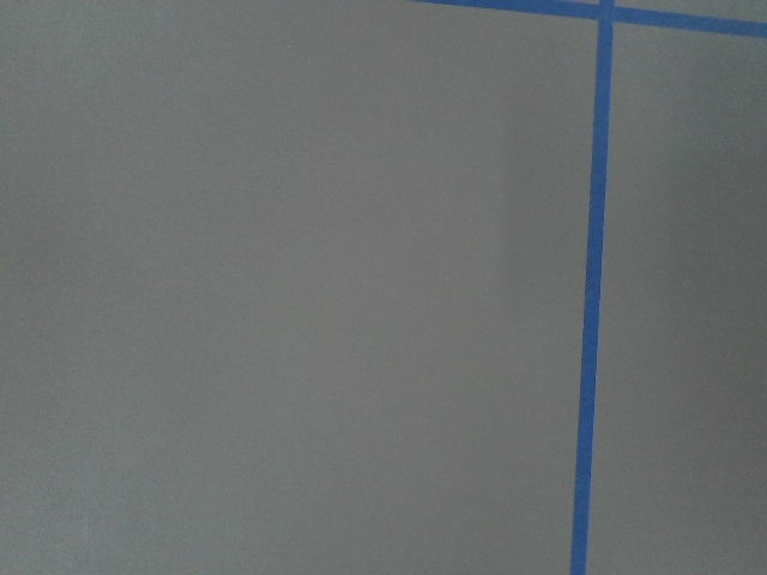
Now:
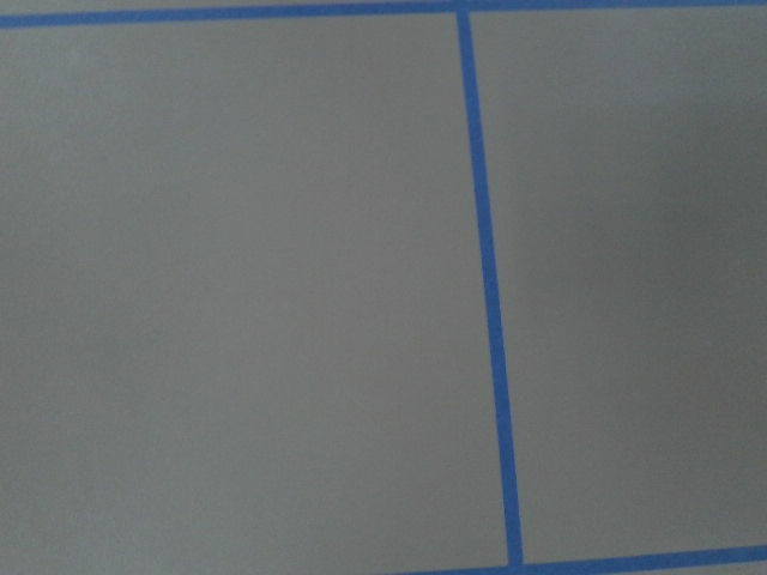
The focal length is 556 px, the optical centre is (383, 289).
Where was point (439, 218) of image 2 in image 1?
[570, 233]
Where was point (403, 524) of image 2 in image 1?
[480, 552]
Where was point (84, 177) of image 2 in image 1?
[182, 127]
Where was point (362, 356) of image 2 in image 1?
[464, 373]
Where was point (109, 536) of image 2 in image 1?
[173, 524]
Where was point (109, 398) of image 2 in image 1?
[187, 380]
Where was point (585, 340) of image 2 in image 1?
[702, 389]
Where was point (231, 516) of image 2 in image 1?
[304, 522]
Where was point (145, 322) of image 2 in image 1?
[235, 303]
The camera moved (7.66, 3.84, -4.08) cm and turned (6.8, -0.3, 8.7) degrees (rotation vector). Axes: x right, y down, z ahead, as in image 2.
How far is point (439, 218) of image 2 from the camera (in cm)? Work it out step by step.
Same point in image 1: (570, 233)
Lens distortion: small
Corrected for the turn = (570, 233) rotated by (-6.8, 0.3, -8.7) degrees = (566, 271)
Shift in x = 566 − 439 = 127 px
Pixels from centre = 566 − 383 = 183 px
Depth = (focal length × move right − pixels from centre × move ahead) / shift = (556 × 7.66 − 183 × (-4.08)) / 127 = (4258.96 − (-746.64)) / 127 = 5005.6 / 127 = 39.4 cm
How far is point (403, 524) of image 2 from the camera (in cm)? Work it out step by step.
Same point in image 1: (480, 552)
Lens distortion: small
Corrected for the turn = (480, 552) rotated by (-6.8, 0.3, -8.7) degrees = (536, 618)
Shift in x = 536 − 403 = 133 px
Pixels from centre = 536 − 383 = 153 px
Depth = (focal length × move right − pixels from centre × move ahead) / shift = (556 × 7.66 − 153 × (-4.08)) / 133 = (4258.96 − (-624.24)) / 133 = 4883.2 / 133 = 36.7 cm
